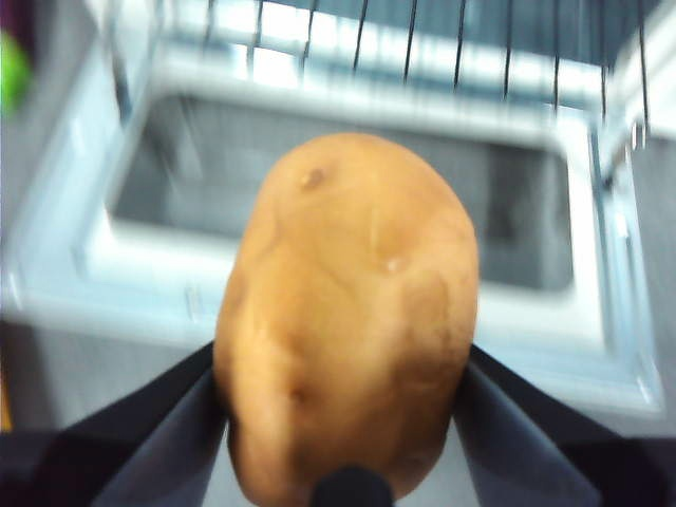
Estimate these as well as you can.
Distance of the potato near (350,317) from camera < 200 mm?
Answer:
Yes
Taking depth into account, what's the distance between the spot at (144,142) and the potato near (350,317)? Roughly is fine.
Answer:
253 mm
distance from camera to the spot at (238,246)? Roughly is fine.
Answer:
271 mm
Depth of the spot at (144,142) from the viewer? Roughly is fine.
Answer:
288 mm
